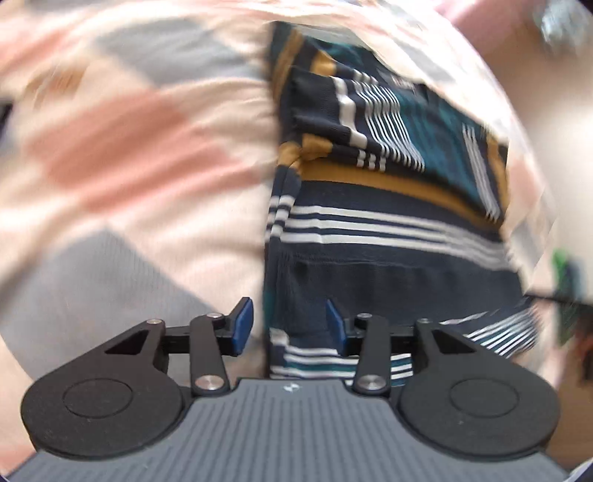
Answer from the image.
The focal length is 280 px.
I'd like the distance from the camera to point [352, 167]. About 27.7 cm.
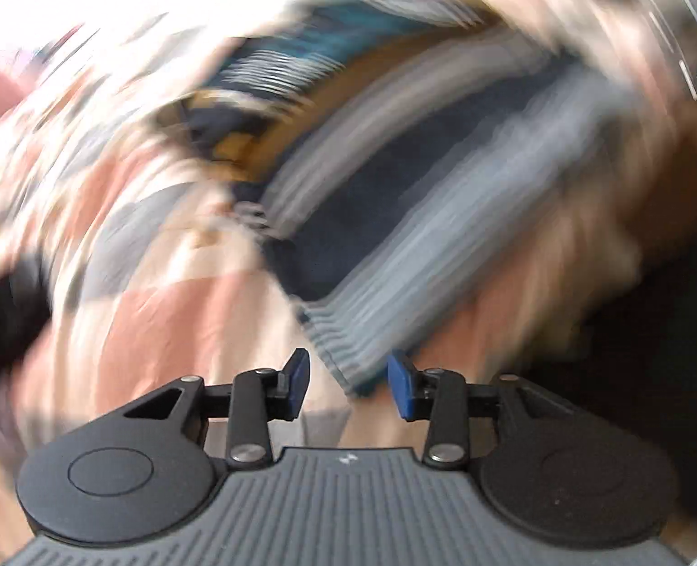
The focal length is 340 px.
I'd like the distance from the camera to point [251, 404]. About 8.0 cm.
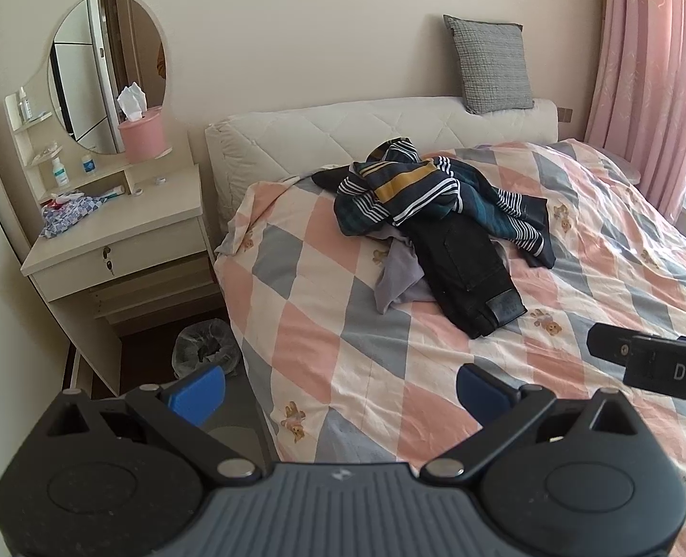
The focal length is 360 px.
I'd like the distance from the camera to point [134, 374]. About 116.5 cm.
